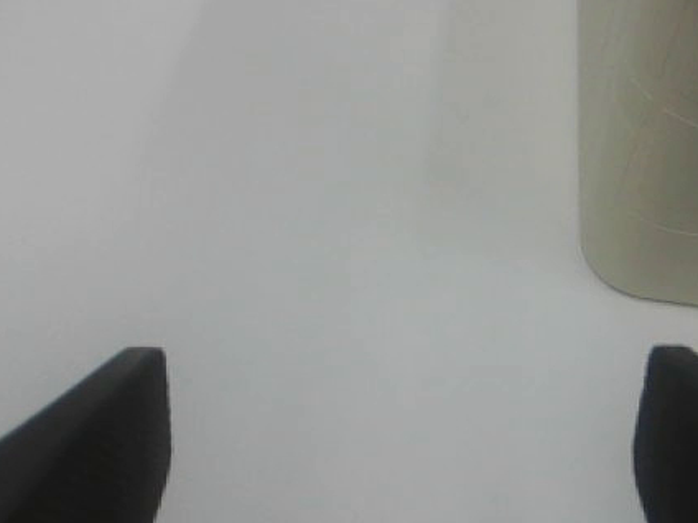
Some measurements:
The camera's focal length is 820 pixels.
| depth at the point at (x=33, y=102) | 0.490 metres. |
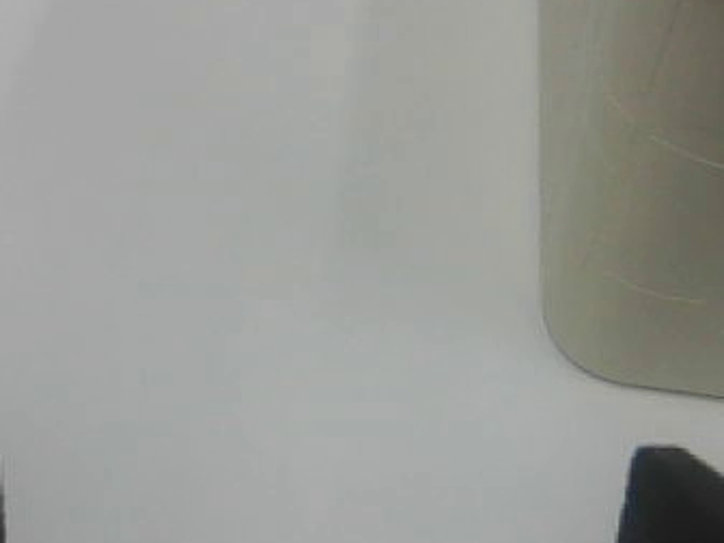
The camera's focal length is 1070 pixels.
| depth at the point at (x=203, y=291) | 0.437 metres. |
